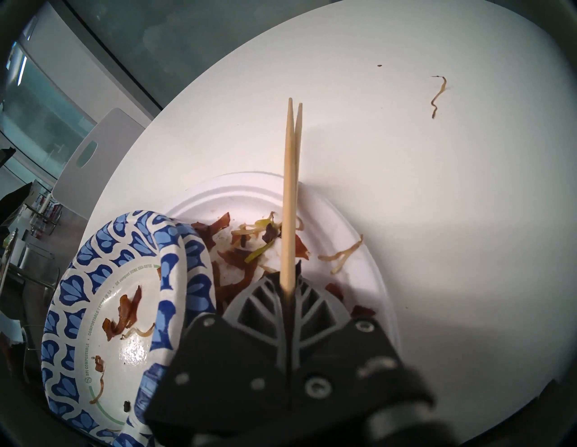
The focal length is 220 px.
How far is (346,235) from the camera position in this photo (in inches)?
4.64

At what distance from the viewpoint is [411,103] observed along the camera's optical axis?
0.589 ft

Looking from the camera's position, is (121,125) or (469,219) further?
(121,125)

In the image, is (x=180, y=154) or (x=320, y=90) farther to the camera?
(x=180, y=154)

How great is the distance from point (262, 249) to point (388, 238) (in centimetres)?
8.6

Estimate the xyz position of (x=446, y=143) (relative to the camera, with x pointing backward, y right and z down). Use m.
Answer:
(-0.147, 0.119, -0.055)

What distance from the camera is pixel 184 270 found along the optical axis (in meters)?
0.108

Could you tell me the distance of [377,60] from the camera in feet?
0.771

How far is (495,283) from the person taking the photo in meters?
0.095

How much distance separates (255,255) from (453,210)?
13.4 centimetres

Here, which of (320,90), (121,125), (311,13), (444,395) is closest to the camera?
(444,395)

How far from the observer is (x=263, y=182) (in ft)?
0.549

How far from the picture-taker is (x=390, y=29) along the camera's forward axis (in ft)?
0.867

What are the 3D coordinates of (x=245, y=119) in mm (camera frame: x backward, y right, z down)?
(-289, -53, -134)

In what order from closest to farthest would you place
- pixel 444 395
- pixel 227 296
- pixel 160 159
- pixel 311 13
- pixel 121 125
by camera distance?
pixel 444 395 → pixel 227 296 → pixel 160 159 → pixel 311 13 → pixel 121 125

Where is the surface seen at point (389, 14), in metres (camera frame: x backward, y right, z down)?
(-0.295, 0.173, -0.340)

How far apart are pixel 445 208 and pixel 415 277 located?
4.8 centimetres

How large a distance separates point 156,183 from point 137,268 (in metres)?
0.178

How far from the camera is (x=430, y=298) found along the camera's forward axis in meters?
0.107

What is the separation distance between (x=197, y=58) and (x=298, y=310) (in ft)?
3.247

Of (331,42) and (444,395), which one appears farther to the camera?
(331,42)

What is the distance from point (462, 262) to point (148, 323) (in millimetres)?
211

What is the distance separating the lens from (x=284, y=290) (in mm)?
106
